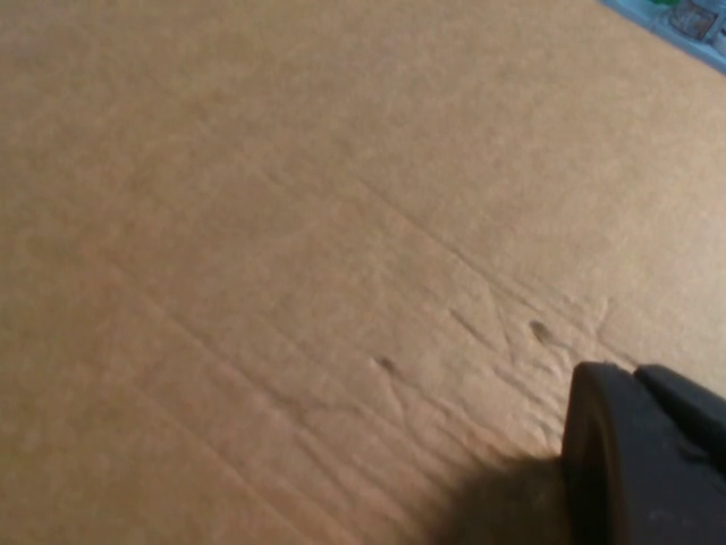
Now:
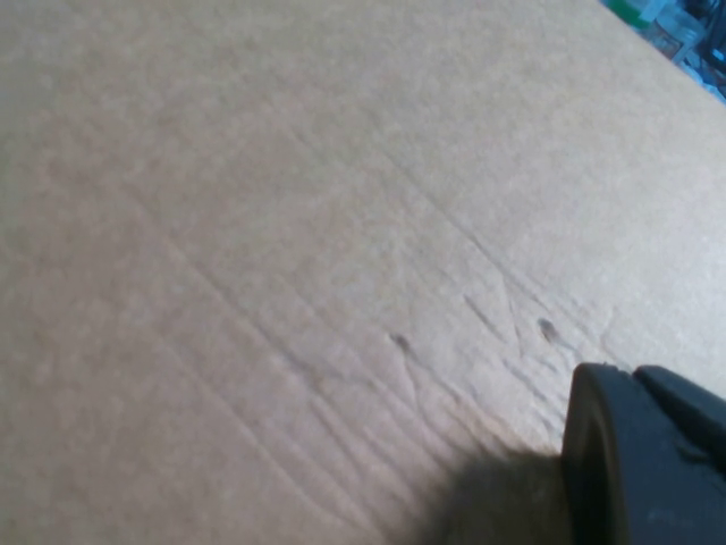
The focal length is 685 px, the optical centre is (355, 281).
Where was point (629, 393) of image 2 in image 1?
on the gripper
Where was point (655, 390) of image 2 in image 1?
on the gripper
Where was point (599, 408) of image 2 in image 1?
on the gripper
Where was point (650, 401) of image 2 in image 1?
on the gripper
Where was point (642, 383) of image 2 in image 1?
on the gripper
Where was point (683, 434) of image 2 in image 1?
on the gripper
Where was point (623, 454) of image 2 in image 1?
on the gripper
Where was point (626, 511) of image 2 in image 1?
on the gripper
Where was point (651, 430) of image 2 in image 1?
on the gripper
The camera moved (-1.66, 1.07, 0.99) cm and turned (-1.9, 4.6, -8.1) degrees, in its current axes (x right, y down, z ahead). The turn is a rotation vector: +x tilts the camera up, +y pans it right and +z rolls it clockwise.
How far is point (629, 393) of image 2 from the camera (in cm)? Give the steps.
Same point in image 1: it moves with the camera, so can't triangulate
Depth by eye ≈ 10.5 cm
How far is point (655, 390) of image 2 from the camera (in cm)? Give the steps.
Same point in image 1: it moves with the camera, so can't triangulate
Depth by eye ≈ 10.9 cm
